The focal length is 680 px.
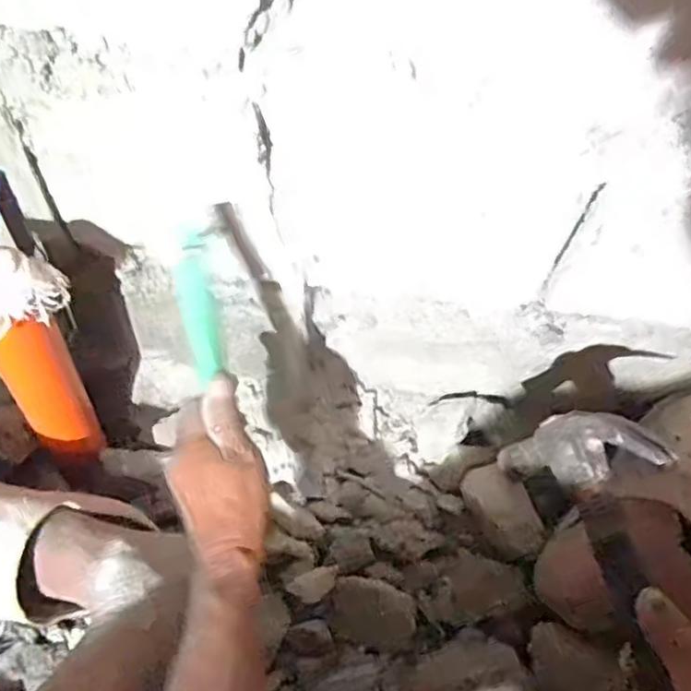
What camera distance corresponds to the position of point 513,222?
526 mm

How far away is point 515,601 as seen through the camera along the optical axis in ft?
2.096

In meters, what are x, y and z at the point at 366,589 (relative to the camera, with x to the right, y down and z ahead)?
(0.019, 0.226, 0.621)

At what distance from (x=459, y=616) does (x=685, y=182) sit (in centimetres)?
41.3

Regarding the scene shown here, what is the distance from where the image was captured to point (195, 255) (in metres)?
0.458

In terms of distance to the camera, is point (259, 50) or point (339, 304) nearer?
point (259, 50)

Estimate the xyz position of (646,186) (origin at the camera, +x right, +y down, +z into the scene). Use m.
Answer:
(0.201, -0.105, 0.474)

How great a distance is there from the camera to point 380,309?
24.58 inches

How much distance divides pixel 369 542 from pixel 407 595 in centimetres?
5.8

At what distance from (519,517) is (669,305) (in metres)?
0.234

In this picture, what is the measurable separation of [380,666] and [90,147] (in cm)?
49.3

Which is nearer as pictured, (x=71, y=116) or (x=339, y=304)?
(x=71, y=116)

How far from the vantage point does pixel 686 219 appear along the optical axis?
1.635 ft

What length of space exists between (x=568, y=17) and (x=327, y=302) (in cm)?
31.9

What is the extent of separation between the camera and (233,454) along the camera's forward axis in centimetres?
46.3

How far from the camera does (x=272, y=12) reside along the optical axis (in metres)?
0.423

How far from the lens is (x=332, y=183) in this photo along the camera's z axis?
0.522m

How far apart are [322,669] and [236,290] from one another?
35.1cm

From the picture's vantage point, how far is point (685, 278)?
55.3 centimetres

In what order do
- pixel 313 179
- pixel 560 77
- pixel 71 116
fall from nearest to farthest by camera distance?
pixel 560 77 → pixel 71 116 → pixel 313 179

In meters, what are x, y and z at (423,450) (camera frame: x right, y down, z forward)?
(0.080, 0.109, 0.705)

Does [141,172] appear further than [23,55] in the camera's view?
Yes

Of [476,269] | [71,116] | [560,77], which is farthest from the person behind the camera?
[476,269]
